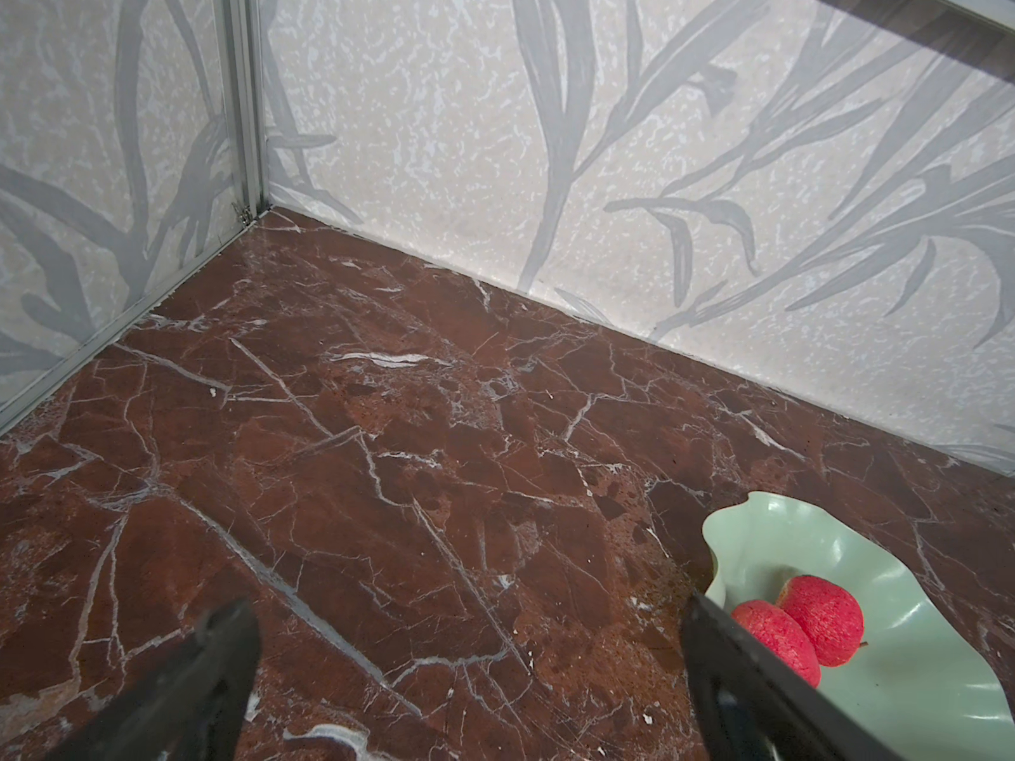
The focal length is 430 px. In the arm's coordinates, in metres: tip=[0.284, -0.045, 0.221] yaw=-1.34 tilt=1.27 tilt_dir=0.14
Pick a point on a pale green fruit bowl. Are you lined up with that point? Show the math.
Pale green fruit bowl: at (916, 688)
Spot straight below the gripper: (358, 756)
Offset right in the picture ≈ 0.407 m
Offset up in the picture ≈ 0.039 m
Picture right, in the arm's axes = (cos(yaw), sin(yaw)) = (cos(-1.34), sin(-1.34)) = (0.229, -0.973)
Picture up, in the arm's axes = (-sin(yaw), cos(yaw)) = (0.973, 0.229)
Move = offset right · picture right + offset up · picture up = 0.407 · (0.229, -0.973) + 0.039 · (0.973, 0.229) = (0.131, -0.387) m
Goal = tip + move = (0.284, -0.045) + (0.131, -0.387) = (0.415, -0.432) m
Distance to move = √(0.131² + (-0.387)²) = 0.409 m
Lined up (within 0.02 m)? 0.409 ≥ 0.02, so no
